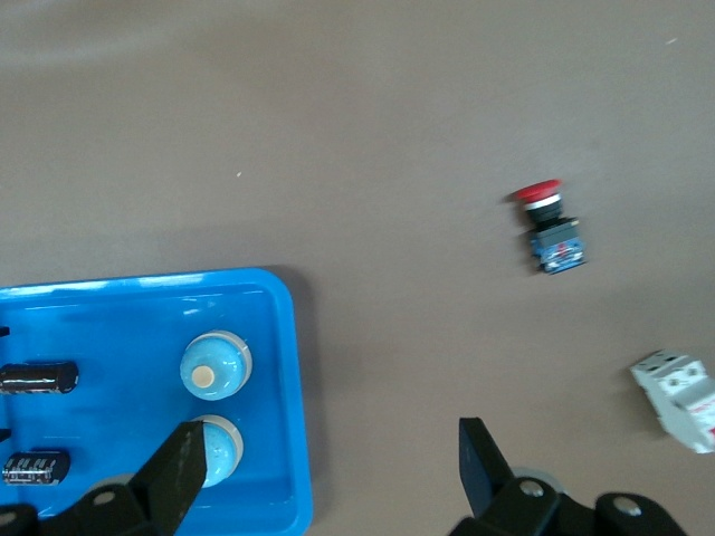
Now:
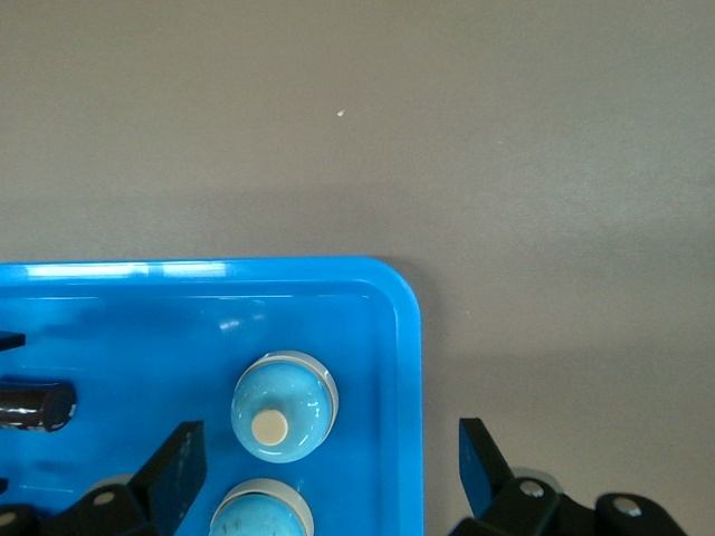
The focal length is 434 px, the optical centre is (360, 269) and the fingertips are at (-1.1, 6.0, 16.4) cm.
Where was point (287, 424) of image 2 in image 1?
[213, 375]
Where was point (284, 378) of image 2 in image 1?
[213, 347]
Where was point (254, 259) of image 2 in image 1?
[189, 273]
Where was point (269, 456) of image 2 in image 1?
[205, 395]
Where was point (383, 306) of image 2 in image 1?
[272, 301]
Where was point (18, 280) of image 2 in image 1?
[30, 296]
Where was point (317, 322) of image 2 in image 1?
[236, 311]
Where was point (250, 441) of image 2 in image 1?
[191, 386]
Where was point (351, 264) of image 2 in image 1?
[250, 273]
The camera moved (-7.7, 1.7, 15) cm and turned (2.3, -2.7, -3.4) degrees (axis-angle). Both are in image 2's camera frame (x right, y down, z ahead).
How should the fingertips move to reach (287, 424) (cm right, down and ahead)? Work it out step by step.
In image 1: (213, 375)
Lens distortion: small
Without the rotation = (213, 375) rotated by (-2.3, 2.7, 3.4) degrees = (228, 384)
Shift in x = 228 - 287 = -59 px
Pixels from centre = 228 - 360 = -132 px
Depth = (focal length * move right - pixels from centre * move ahead) / shift = (434 * (-7.7) - (-132) * 15) / (-59) = (-3341.8 - (-1980)) / (-59) = -1361.8 / (-59) = 23.1 cm
Right of the camera = (x - centre x) * depth / focal length = (287 - 360) * 23.1 / 434 = -3.9 cm
Down from the camera = (y - centre y) * depth / focal length = (424 - 269) * 23.1 / 434 = 8.2 cm
Offset = (right, down, depth) - fingertips = (-3.9, 8.2, 23.1) - (-1.1, 6.0, 16.4) = (-2.8, 2.2, 6.7) cm
Is that point where the fingertips would close? no
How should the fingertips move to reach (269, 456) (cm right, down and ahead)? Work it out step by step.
In image 1: (205, 395)
Lens distortion: small
Without the rotation = (205, 395) rotated by (-2.3, 2.7, 3.4) degrees = (218, 403)
Shift in y = 403 - 456 = -53 px
Pixels from centre = 403 - 269 = 134 px
Depth = (focal length * move down - pixels from centre * move ahead) / shift = (434 * 1.7 - 134 * 15) / (-53) = (737.8 - 2010) / (-53) = -1272.2 / (-53) = 24.0 cm
Right of the camera = (x - centre x) * depth / focal length = (269 - 360) * 24.0 / 434 = -5.0 cm
Down from the camera = (y - centre y) * depth / focal length = (456 - 269) * 24.0 / 434 = 10.3 cm
Offset = (right, down, depth) - fingertips = (-5.0, 10.3, 24.0) - (-1.1, 6.0, 16.4) = (-3.9, 4.3, 7.6) cm
Is that point where the fingertips would close? no
